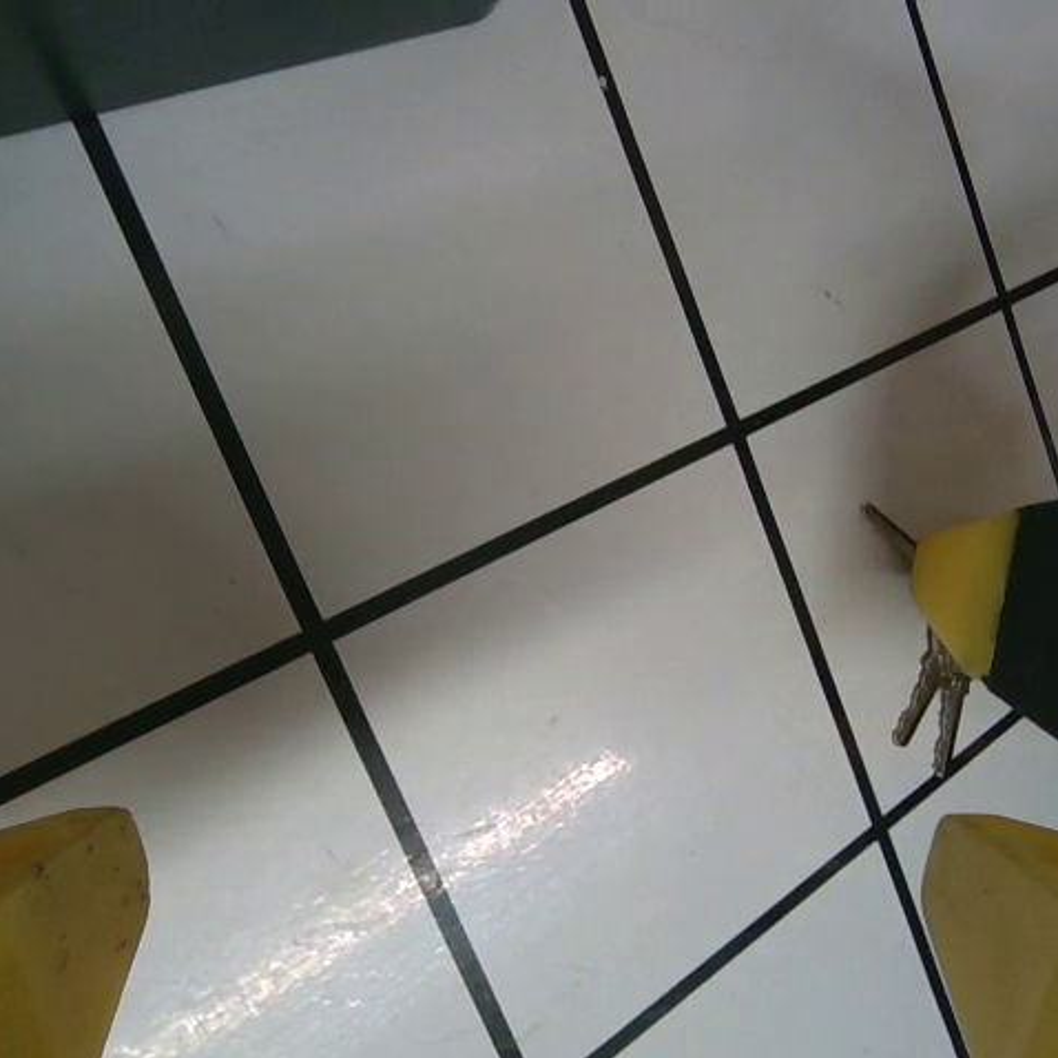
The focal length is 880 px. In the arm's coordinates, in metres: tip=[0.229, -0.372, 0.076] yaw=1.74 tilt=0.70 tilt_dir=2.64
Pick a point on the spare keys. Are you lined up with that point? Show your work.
Spare keys: at (924, 696)
Going straight down, the gripper lands at: (356, 755)
Offset right in the picture ≈ 0.140 m
Offset up in the picture ≈ 0.004 m
Picture right, in the arm's axes = (cos(yaw), sin(yaw)) = (cos(1.74), sin(1.74)) = (-0.168, 0.986)
Picture up, in the arm's axes = (-sin(yaw), cos(yaw)) = (-0.986, -0.168)
Move = offset right × picture right + offset up × picture up = 0.140 × (-0.168, 0.986) + 0.004 × (-0.986, -0.168) = (-0.027, 0.137) m
Goal = tip + move = (0.229, -0.372) + (-0.027, 0.137) = (0.202, -0.235) m
Distance to move = √((-0.027)² + 0.137²) = 0.140 m
Lined up (within 0.02 m)? 0.140 ≥ 0.02, so no
